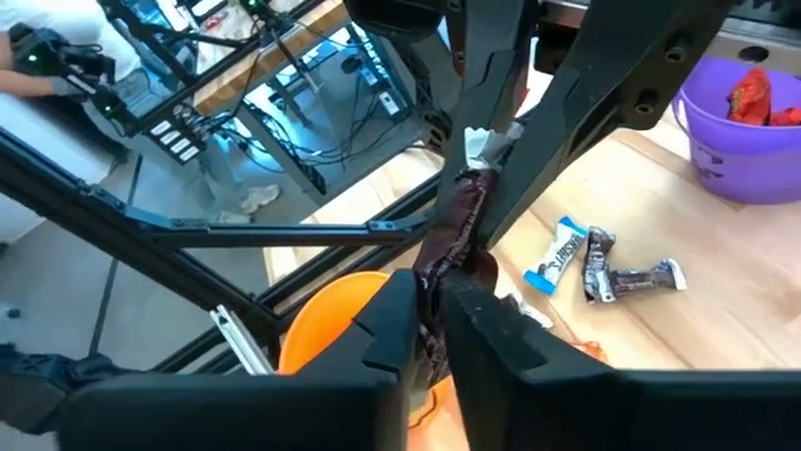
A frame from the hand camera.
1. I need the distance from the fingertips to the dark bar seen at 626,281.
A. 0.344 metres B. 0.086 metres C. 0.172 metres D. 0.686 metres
A. 0.344 metres
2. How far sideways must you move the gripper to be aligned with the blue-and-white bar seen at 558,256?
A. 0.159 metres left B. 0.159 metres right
B. 0.159 metres right
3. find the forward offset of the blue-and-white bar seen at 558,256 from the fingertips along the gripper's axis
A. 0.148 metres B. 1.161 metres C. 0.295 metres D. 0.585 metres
C. 0.295 metres
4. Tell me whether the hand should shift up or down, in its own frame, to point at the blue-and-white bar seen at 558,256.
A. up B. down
B. down
